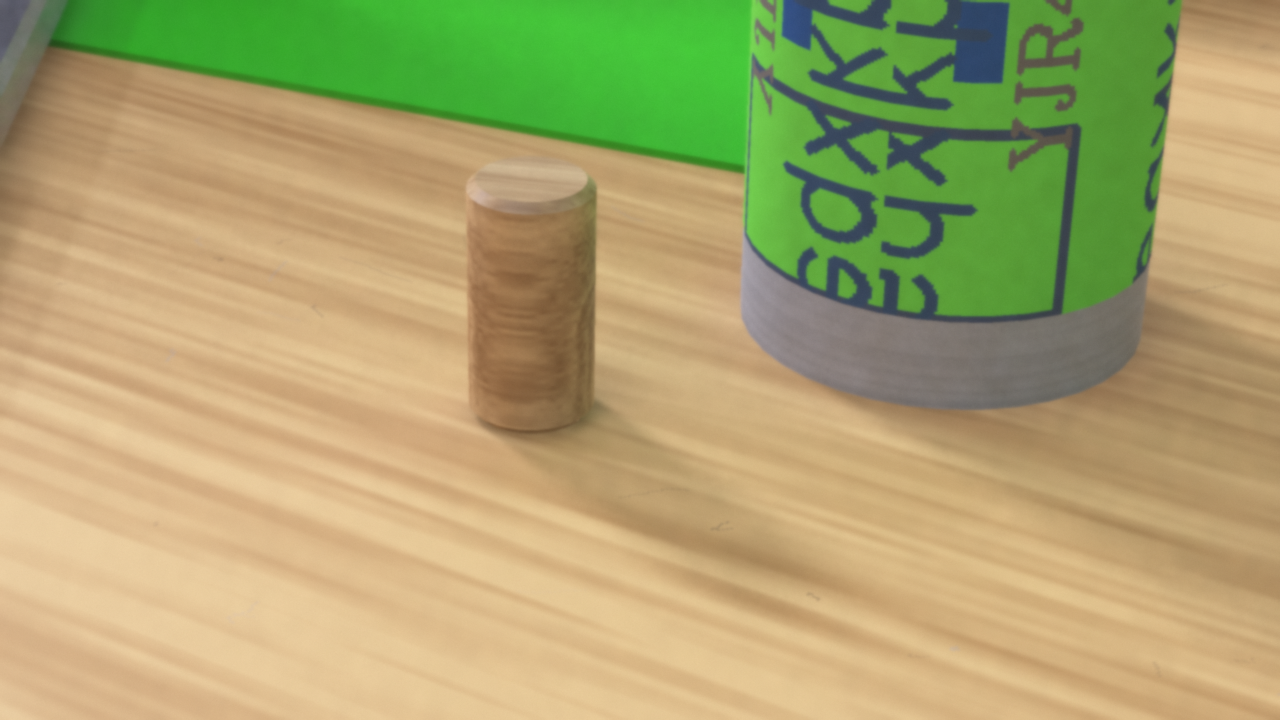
Point (x=102, y=251): how much farther than point (x=633, y=498)? Use a full sentence. -> The difference in camera distance, point (x=102, y=251) minus point (x=633, y=498), is 6.9 cm.
Guess how far the cylinder at (x=531, y=293) is from the lens. Use a full sentence. -> The cylinder at (x=531, y=293) has a depth from the camera of 38.4 cm.
What's nearer the camera in this picture, point (x=646, y=96) or point (x=817, y=256)? Use a full sentence. -> Of point (x=646, y=96) and point (x=817, y=256), the one in front from the camera's view is point (x=817, y=256).
is point (x=799, y=716) nearer to camera compared to point (x=827, y=333)
Write 1 for yes and 0 for no. -> 1
